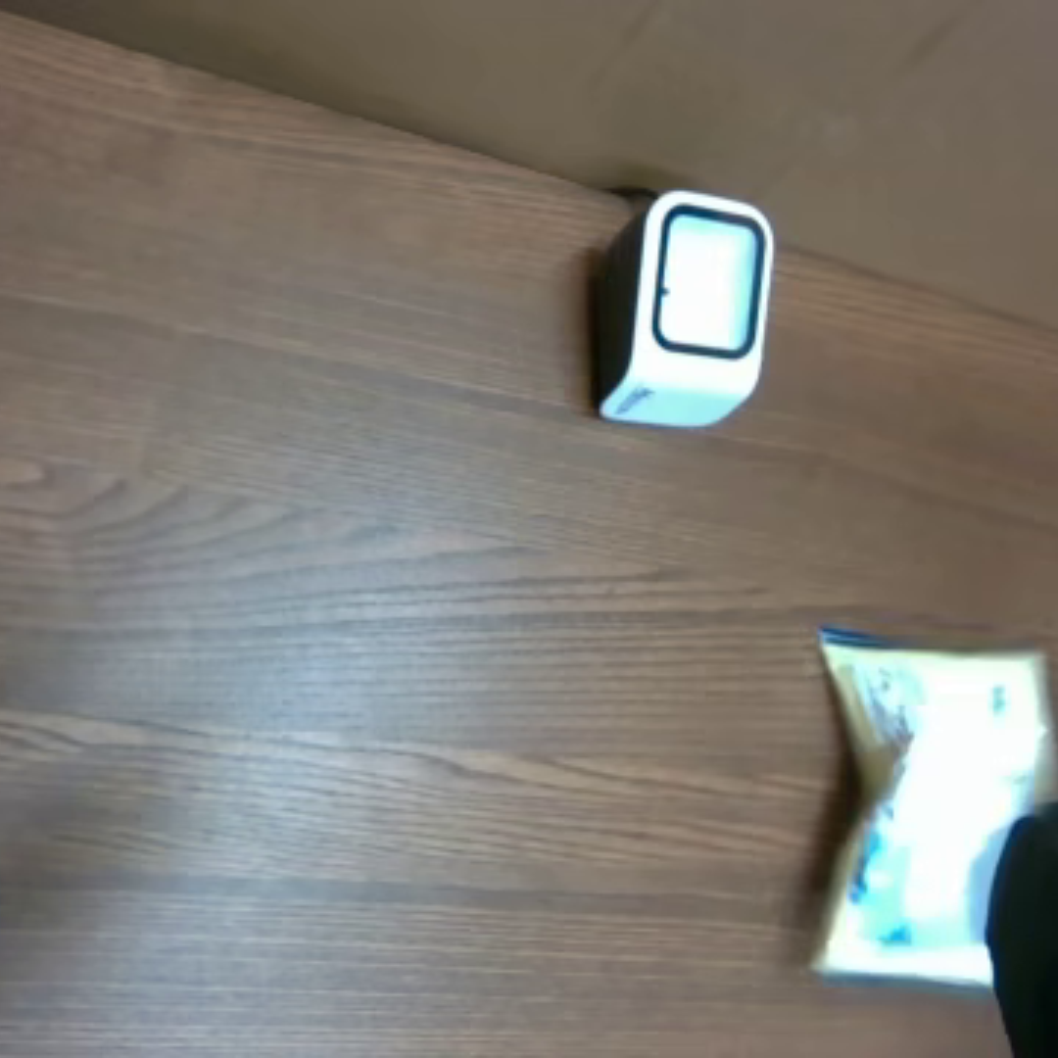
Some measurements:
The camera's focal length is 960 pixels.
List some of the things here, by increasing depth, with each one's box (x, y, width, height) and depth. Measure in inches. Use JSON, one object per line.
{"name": "white and black box", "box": [594, 191, 179, 235], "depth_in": 21.9}
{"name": "white plastic packet", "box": [814, 629, 241, 358], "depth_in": 25.7}

